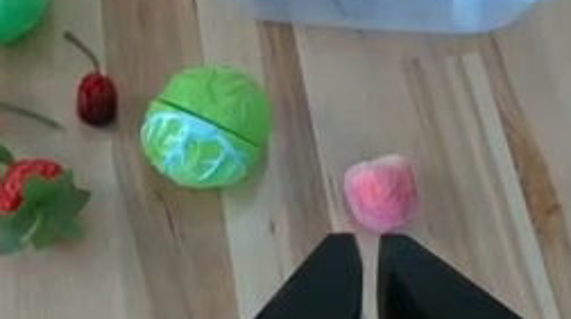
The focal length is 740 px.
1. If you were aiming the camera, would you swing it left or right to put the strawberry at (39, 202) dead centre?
Left
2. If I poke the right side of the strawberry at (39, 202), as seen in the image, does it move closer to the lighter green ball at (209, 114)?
No
